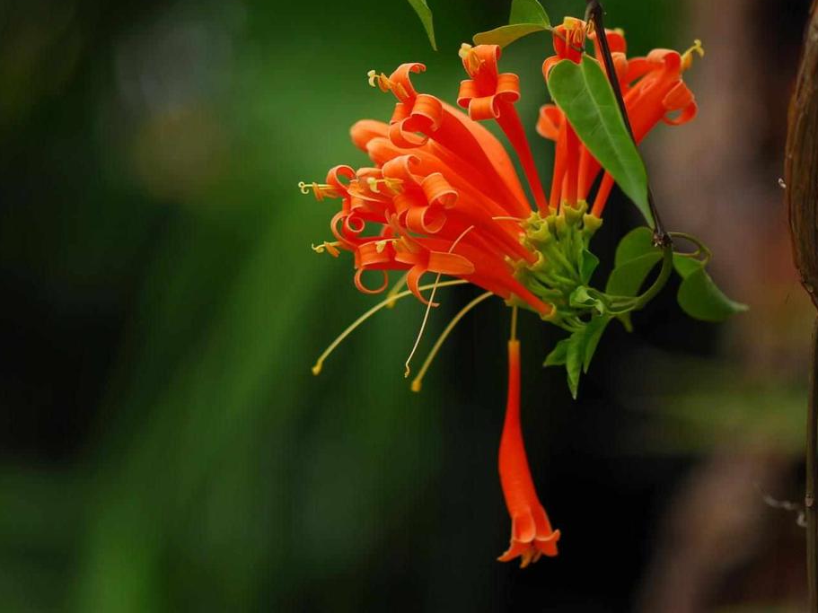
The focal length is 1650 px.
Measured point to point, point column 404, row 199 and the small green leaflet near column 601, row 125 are 6 centimeters apart.
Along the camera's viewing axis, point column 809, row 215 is 34 centimeters out.
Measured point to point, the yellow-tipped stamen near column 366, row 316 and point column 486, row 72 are 9 centimeters apart.
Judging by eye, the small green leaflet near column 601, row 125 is 33 centimeters from the camera.
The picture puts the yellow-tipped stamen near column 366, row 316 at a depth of 43 centimeters.
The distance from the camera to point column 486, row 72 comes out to 37 centimeters.
